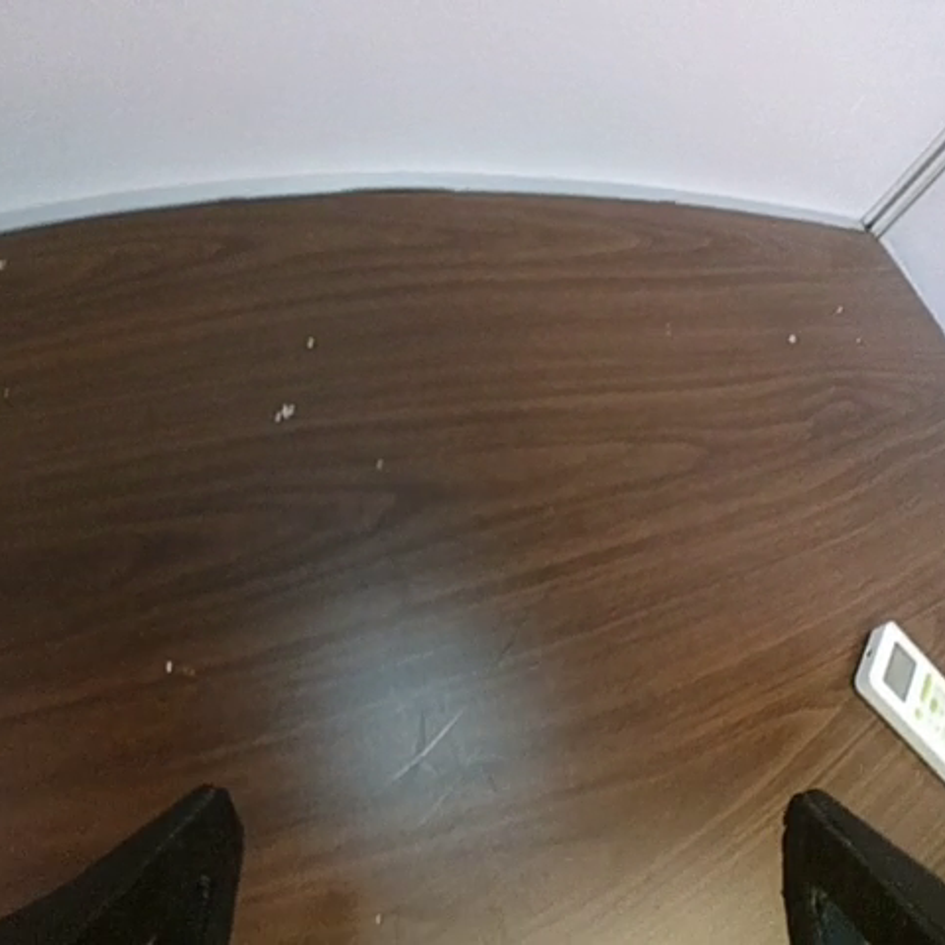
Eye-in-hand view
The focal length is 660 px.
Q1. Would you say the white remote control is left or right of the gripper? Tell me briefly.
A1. My answer: right.

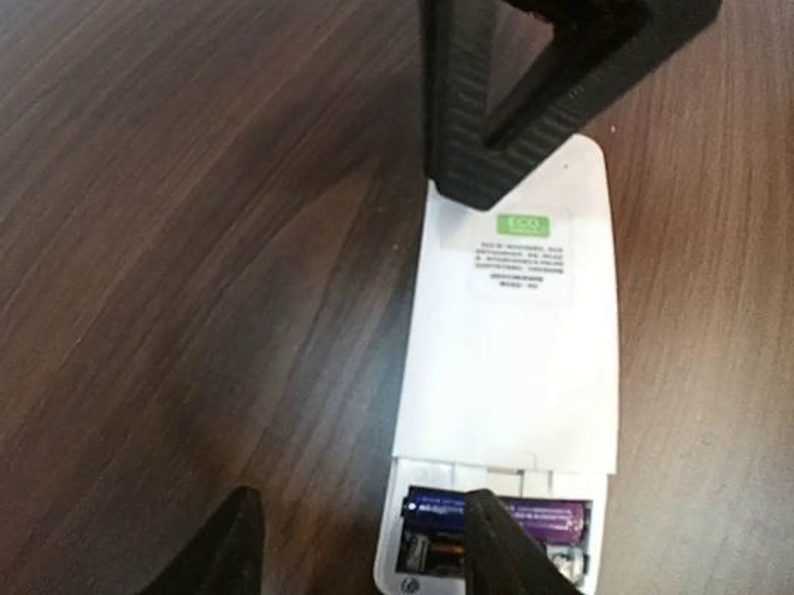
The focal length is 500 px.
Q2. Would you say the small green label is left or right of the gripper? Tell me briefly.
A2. My answer: right.

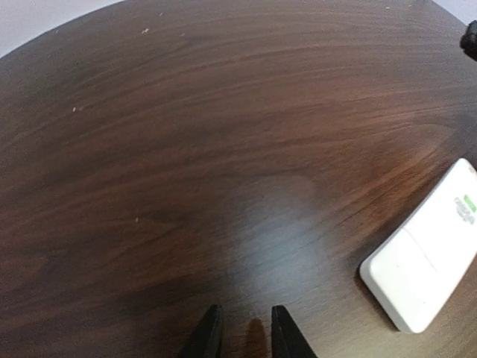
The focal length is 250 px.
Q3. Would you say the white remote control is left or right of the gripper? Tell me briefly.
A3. My answer: right.

